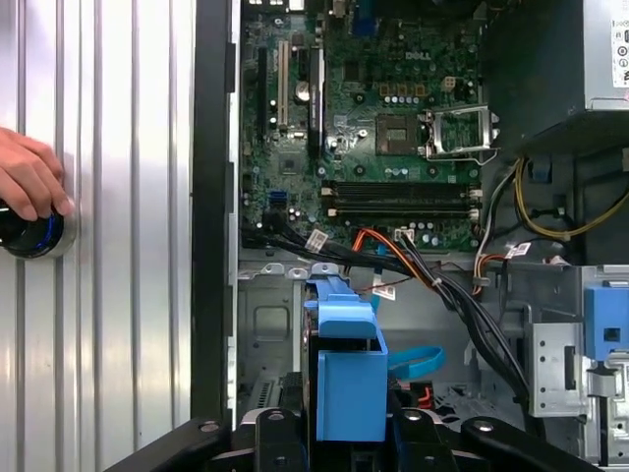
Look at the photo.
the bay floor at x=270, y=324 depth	40.6 centimeters.
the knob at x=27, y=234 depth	35.7 centimeters.
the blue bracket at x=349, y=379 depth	11.0 centimeters.
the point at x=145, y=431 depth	40.5 centimeters.
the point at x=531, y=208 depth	41.0 centimeters.
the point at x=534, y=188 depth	41.1 centimeters.
